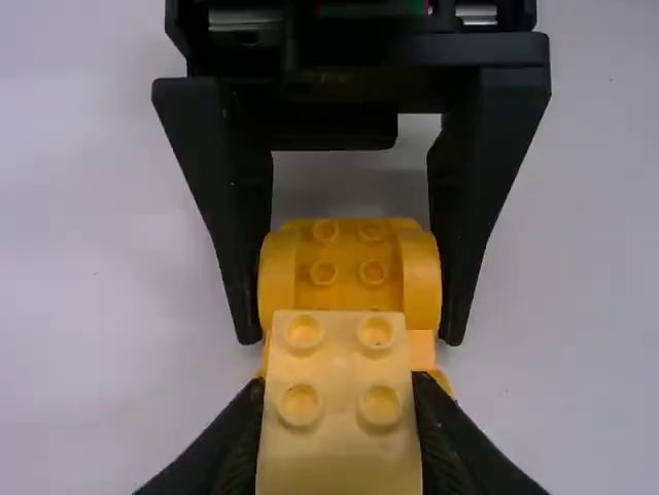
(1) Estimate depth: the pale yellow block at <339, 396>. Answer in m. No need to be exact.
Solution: 0.08 m
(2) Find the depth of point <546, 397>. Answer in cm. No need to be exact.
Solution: 13 cm
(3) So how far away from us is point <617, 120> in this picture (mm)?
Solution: 196 mm
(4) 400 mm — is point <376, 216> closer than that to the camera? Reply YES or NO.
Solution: YES
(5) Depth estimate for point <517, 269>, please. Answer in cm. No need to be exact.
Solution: 16 cm
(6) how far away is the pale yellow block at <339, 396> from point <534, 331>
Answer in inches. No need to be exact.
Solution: 4 in
